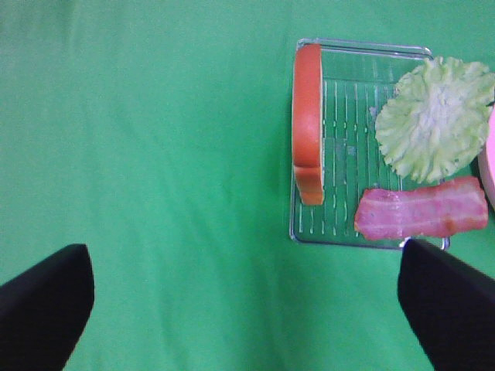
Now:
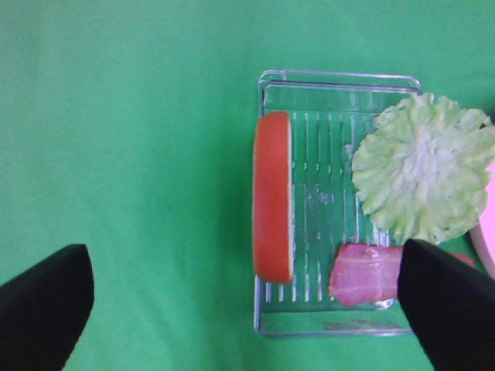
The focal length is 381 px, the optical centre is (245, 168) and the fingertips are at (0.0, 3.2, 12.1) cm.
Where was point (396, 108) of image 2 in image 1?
[412, 74]
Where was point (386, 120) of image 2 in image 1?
[404, 85]
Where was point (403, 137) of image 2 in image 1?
[418, 97]
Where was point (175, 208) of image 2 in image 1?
[223, 150]
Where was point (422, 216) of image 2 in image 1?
[436, 156]
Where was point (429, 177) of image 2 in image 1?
[441, 122]
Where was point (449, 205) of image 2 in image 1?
[458, 141]
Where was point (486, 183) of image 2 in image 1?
[488, 117]
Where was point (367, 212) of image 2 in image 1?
[389, 162]
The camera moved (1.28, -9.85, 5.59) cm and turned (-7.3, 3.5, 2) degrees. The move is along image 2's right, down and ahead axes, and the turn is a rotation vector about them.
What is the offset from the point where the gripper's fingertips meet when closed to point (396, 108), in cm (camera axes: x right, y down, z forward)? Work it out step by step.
Match in image 1: (412, 74)
Lens distortion: small
Corrected for the turn = (412, 74) rotated by (7.3, -3.5, -2) degrees = (387, 18)
Shift in y = 18 - 108 = -90 px
Pixels from centre = 18 - 168 = -150 px
Depth = (focal length * move down - pixels from centre * move ahead) / shift = (381 * (-9.85) - (-150) * 5.59) / (-90) = (-3752.85 - (-838.5)) / (-90) = -2914.35 / (-90) = 32.4 cm
Right of the camera = (x - centre x) * depth / focal length = (396 - 245) * 32.4 / 381 = 12.8 cm
Down from the camera = (y - centre y) * depth / focal length = (108 - 168) * 32.4 / 381 = -5.1 cm
From the fingertips = (right, down, depth) - fingertips = (12.8, -5.1, 32.4) - (0.0, 3.2, 12.1) = (12.8, -8.3, 20.3) cm
Between the fingers? no
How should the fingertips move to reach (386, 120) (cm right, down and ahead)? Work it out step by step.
Match in image 1: (404, 85)
Lens distortion: small
Corrected for the turn = (404, 85) rotated by (7.3, -3.5, -2) degrees = (379, 30)
Shift in y = 30 - 120 = -90 px
Pixels from centre = 30 - 168 = -138 px
Depth = (focal length * move down - pixels from centre * move ahead) / shift = (381 * (-9.85) - (-138) * 5.59) / (-90) = (-3752.85 - (-771.42)) / (-90) = -2981.43 / (-90) = 33.1 cm
Right of the camera ~ 12.1 cm
Down from the camera ~ -4.2 cm
From the fingertips = (right, down, depth) - fingertips = (12.1, -4.2, 33.1) - (0.0, 3.2, 12.1) = (12.1, -7.4, 21.0) cm
Between the fingers? no
